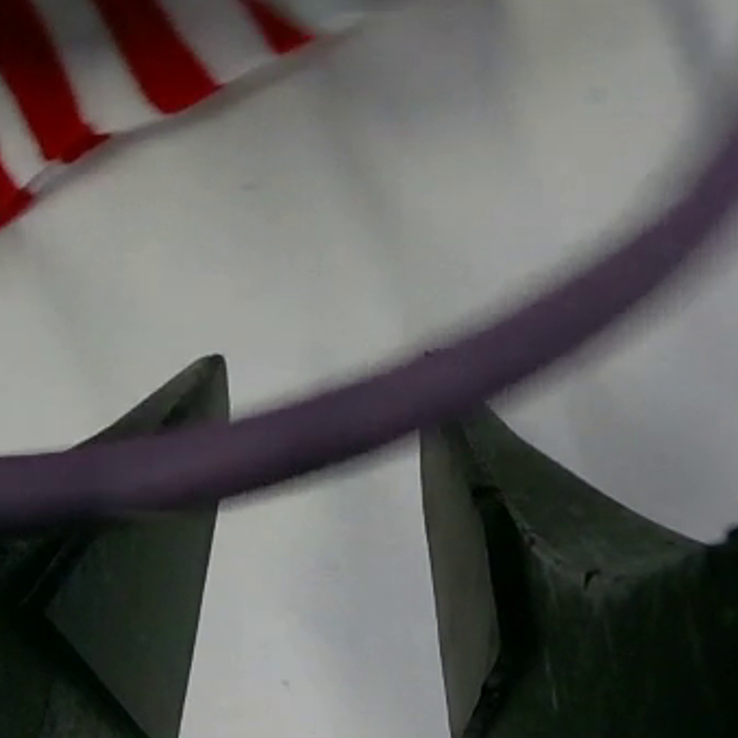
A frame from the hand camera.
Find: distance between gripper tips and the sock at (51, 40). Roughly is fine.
The sock at (51, 40) sits 11 cm from the gripper's fingertips.
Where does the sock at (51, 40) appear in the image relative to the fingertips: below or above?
The sock at (51, 40) appears above the fingertips in the image.
